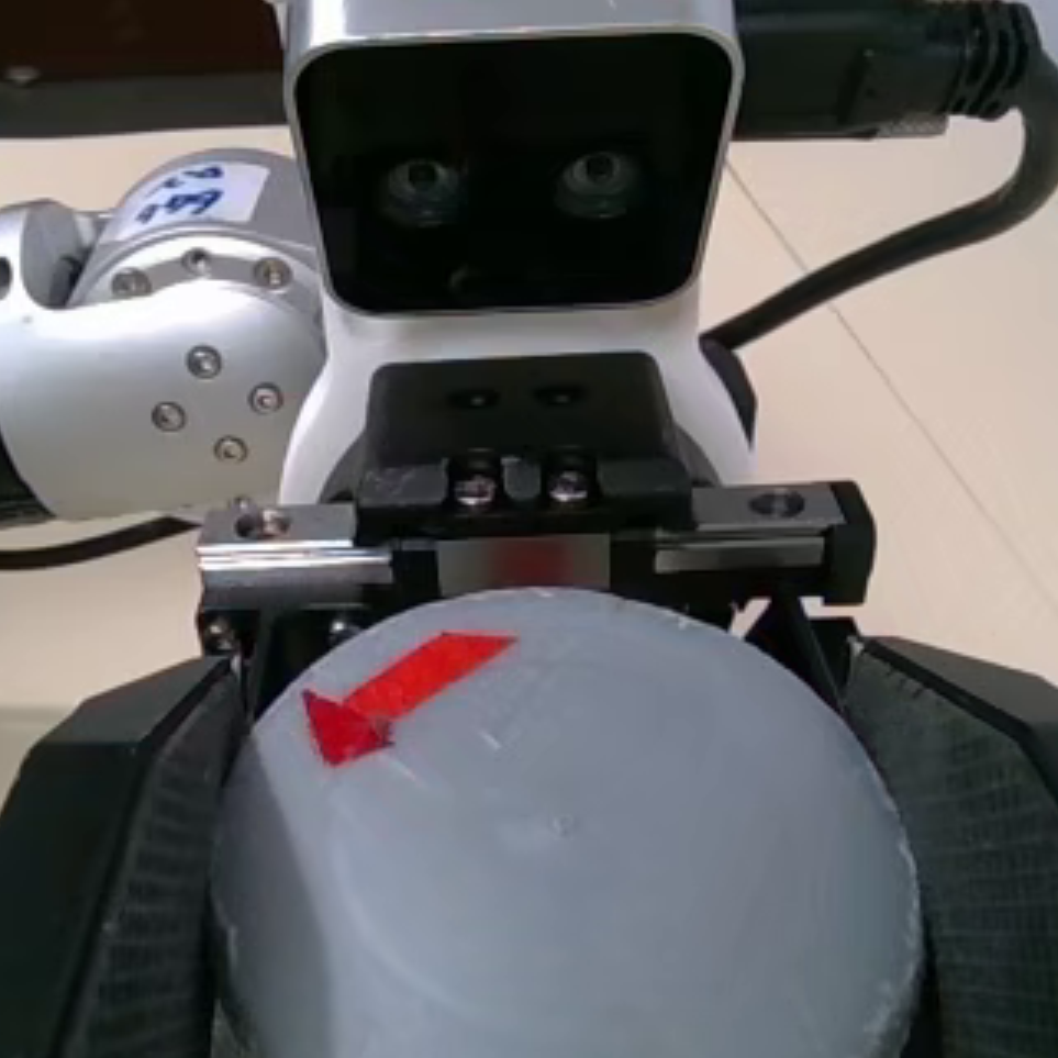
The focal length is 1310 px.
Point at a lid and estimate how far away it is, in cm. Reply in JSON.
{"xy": [568, 904], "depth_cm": 8.0}
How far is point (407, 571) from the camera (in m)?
0.15
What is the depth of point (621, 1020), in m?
0.07
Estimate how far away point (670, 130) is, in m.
0.14
